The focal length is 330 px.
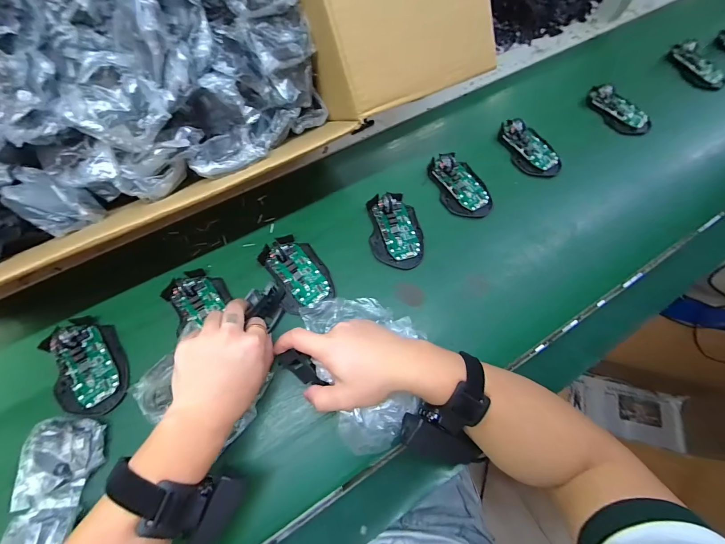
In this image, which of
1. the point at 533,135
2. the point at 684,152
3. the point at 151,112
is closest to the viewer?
the point at 151,112

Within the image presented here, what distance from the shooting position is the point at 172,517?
0.256 m

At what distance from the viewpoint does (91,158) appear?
13.83 inches

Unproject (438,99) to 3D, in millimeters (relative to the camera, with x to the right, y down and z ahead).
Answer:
(130, -298, 569)

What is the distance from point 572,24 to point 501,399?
2.554ft

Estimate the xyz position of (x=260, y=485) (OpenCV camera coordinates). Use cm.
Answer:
(-10.8, 22.5, 35.0)

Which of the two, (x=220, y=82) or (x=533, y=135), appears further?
(x=533, y=135)

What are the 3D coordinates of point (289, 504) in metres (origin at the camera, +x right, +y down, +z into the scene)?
(-0.078, 0.245, 0.349)

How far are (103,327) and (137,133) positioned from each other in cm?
24.2

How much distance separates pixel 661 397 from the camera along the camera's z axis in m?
1.053

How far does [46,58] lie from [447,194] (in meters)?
0.474

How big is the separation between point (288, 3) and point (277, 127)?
0.123 m

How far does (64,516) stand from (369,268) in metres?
0.402

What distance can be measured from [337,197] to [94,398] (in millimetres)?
382

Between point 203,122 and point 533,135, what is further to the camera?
point 533,135

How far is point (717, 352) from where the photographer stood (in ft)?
3.148

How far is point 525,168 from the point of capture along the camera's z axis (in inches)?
20.72

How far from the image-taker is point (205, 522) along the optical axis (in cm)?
29.1

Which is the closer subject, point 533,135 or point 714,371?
point 533,135

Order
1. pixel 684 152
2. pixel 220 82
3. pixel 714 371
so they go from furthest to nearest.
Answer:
pixel 714 371
pixel 684 152
pixel 220 82

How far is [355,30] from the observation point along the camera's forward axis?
337 mm

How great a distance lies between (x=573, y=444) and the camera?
30.4 centimetres

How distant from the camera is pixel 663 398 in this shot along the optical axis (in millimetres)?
1051
